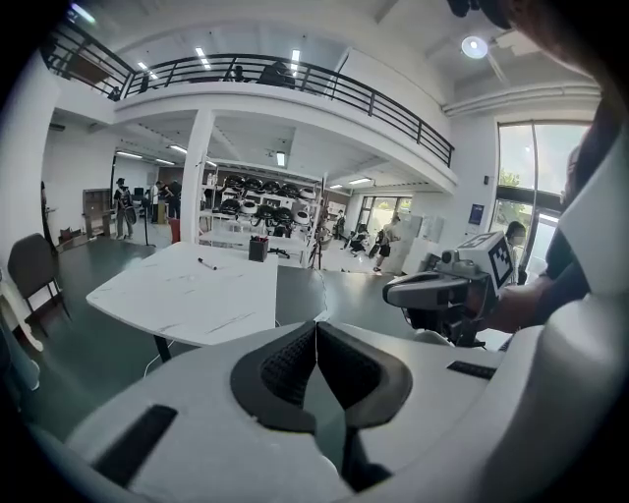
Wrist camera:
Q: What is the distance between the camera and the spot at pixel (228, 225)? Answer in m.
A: 3.1
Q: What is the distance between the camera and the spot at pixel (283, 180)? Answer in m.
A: 2.8
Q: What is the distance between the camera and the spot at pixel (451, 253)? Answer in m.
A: 0.2
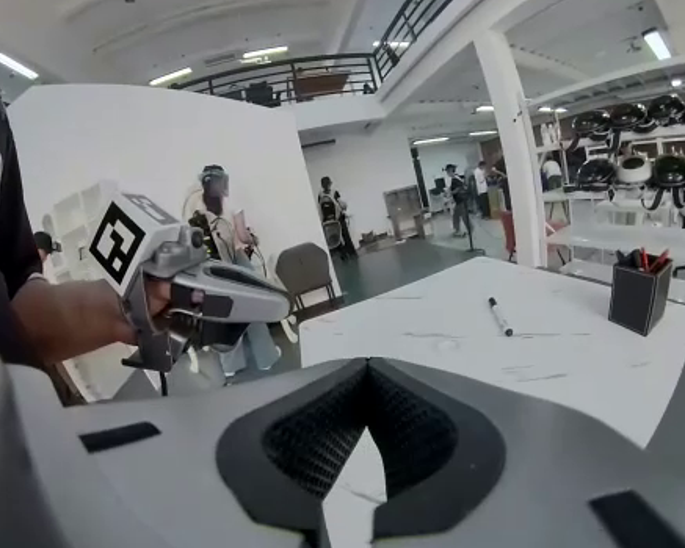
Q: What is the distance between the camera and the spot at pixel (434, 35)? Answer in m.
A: 1.7
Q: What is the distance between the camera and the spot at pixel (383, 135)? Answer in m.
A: 4.3
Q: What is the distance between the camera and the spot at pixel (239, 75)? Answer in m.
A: 3.3
